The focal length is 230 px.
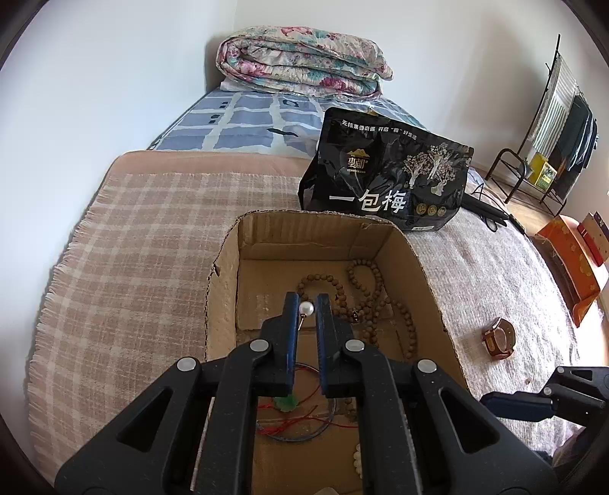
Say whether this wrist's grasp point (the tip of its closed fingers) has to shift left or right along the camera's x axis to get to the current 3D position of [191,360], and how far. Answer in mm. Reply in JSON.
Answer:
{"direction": "left", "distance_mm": 40}

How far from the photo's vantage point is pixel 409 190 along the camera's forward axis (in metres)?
0.283

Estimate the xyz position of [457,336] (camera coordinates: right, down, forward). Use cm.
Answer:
(17.9, 11.4, 21.7)

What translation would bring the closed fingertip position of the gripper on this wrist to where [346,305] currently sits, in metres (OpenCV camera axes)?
(0.040, 0.029, 0.091)

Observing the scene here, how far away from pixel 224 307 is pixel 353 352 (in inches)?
4.98

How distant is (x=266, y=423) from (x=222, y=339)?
0.250 ft

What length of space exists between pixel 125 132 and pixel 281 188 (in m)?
0.346

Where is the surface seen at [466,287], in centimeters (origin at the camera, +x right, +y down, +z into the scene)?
(22.7, 6.7, 27.0)

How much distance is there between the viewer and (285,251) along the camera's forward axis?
0.242 metres

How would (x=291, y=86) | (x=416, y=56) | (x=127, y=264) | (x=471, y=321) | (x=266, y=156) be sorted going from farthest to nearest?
1. (x=416, y=56)
2. (x=291, y=86)
3. (x=266, y=156)
4. (x=471, y=321)
5. (x=127, y=264)

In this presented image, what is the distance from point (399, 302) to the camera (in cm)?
21.7

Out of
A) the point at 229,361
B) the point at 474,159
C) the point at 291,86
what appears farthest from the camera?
the point at 474,159

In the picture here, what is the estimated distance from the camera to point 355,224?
0.754ft

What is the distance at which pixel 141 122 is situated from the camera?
1.217 feet

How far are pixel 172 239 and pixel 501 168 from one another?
2.566 meters

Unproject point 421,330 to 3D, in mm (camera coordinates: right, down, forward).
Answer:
(103, 81, 181)

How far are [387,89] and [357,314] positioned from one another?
1561 mm

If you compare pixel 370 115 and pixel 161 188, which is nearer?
pixel 370 115

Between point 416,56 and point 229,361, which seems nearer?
point 229,361

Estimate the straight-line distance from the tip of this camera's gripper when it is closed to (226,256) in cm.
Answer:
8.8

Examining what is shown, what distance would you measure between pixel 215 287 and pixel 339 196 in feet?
0.542

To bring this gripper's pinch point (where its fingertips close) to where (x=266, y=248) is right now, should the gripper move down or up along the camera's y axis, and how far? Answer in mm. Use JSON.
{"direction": "up", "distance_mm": 26}

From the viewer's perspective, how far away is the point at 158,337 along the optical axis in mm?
167

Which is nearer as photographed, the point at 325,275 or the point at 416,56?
the point at 325,275

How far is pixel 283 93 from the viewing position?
2.721 ft

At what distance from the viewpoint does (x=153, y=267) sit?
214 mm

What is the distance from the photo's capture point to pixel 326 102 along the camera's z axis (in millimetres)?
830
